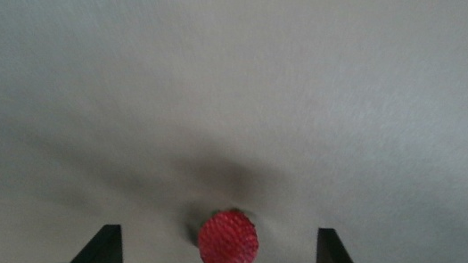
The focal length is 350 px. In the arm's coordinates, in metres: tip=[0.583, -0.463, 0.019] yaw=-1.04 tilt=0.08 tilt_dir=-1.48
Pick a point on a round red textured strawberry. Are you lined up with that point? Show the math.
Round red textured strawberry: at (228, 242)
Going straight down, the gripper lands at: (220, 248)
Gap right in the image ~ 0.004 m
Gap up in the image ~ 0.003 m
Image right, in the arm's axes = (cos(yaw), sin(yaw)) = (cos(-1.04), sin(-1.04)) = (0.506, -0.862)
Image up, in the arm's axes = (-sin(yaw), cos(yaw)) = (0.862, 0.506)
Move = gap right * image right + gap up * image up = 0.004 * (0.506, -0.862) + 0.003 * (0.862, 0.506) = (0.005, -0.002) m
New position = tip + move = (0.583, -0.463) + (0.005, -0.002) = (0.588, -0.465) m
Length of the move = sqrt(0.005**2 + (-0.002)**2) = 0.005 m
Lined up (within 0.02 m)? 0.005 < 0.02, so yes
